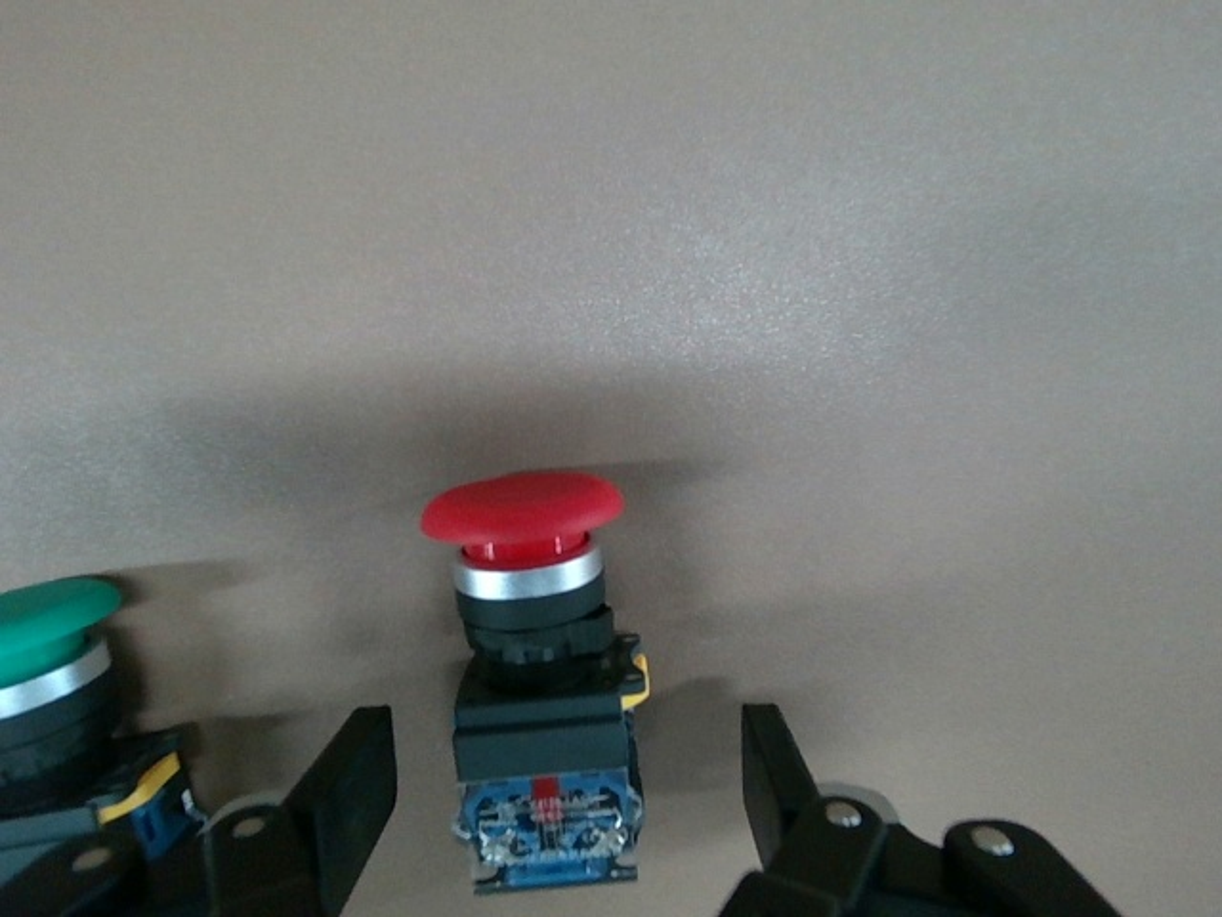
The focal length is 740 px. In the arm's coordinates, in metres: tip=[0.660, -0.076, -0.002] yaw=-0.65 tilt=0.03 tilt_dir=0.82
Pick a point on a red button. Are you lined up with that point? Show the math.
Red button: pixel (531, 516)
Spot straight below the gripper: (566, 730)
Offset right in the picture: about -0.005 m
Offset up in the picture: about 0.051 m
Picture right, in the arm's axes = (cos(yaw), sin(yaw)) = (cos(-0.65), sin(-0.65)) = (0.796, -0.605)
Picture up, in the arm's axes = (-sin(yaw), cos(yaw)) = (0.605, 0.796)
Move = offset right * picture right + offset up * picture up = -0.005 * (0.796, -0.605) + 0.051 * (0.605, 0.796) = (0.027, 0.044) m
New position = tip + move = (0.660, -0.076) + (0.027, 0.044) = (0.687, -0.032) m
Distance to move = sqrt(0.027^2 + 0.044^2) = 0.052 m
Lined up (within 0.02 m)? 0.052 >= 0.02, so no
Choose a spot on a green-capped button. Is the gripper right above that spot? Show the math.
Green-capped button: pixel (44, 619)
Spot straight below the gripper: (566, 730)
Offset right in the picture: about -0.101 m
Offset up in the picture: about 0.032 m
Picture right, in the arm's axes = (cos(yaw), sin(yaw)) = (cos(-0.65), sin(-0.65)) = (0.796, -0.605)
Picture up, in the arm's axes = (-sin(yaw), cos(yaw)) = (0.605, 0.796)
Move = offset right * picture right + offset up * picture up = -0.101 * (0.796, -0.605) + 0.032 * (0.605, 0.796) = (-0.061, 0.087) m
New position = tip + move = (0.660, -0.076) + (-0.061, 0.087) = (0.599, 0.011) m
Distance to move = sqrt((-0.061)^2 + 0.087^2) = 0.106 m
Lined up (within 0.02 m)? 0.106 >= 0.02, so no
